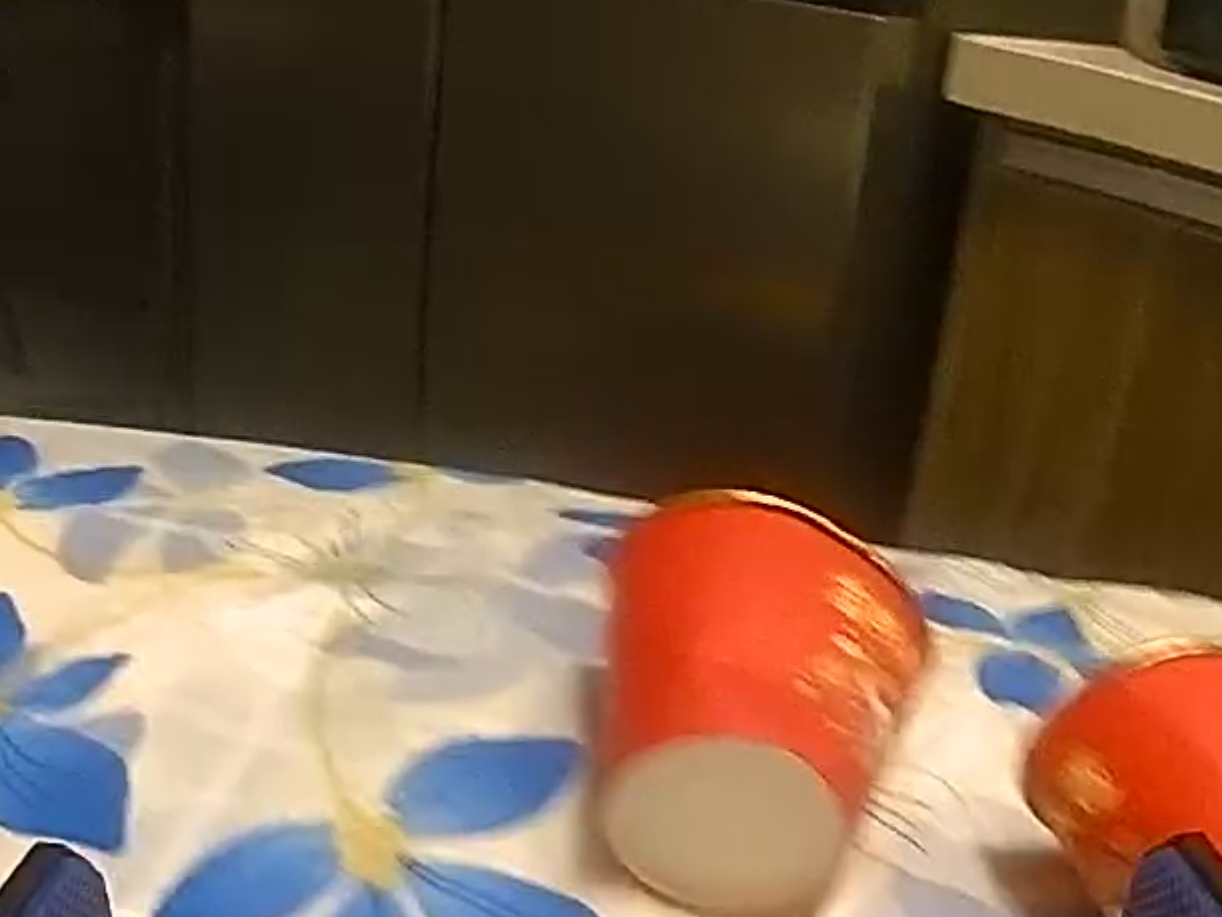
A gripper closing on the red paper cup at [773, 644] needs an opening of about 2.5 in.
